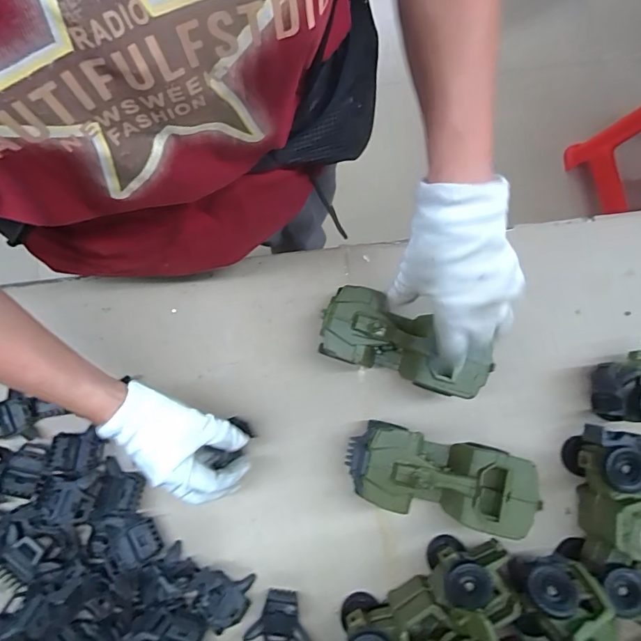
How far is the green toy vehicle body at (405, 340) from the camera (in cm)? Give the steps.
Edges: (323, 313), (493, 370)
Real span ~ 19.2 cm
Span in the image = sqrt((493 - 323)**2 + (370 - 313)**2) = 179 px
Focal length ~ 420 px
Depth = focal length * real span / span in the image = 420 * 19.2 / 179 = 45.1 cm
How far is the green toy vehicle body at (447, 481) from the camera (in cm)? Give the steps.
Edges: (346, 457), (541, 502)
Real span ~ 21.2 cm
Span in the image = sqrt((541 - 346)**2 + (502 - 457)**2) = 200 px
Depth = focal length * real span / span in the image = 420 * 21.2 / 200 = 44.5 cm
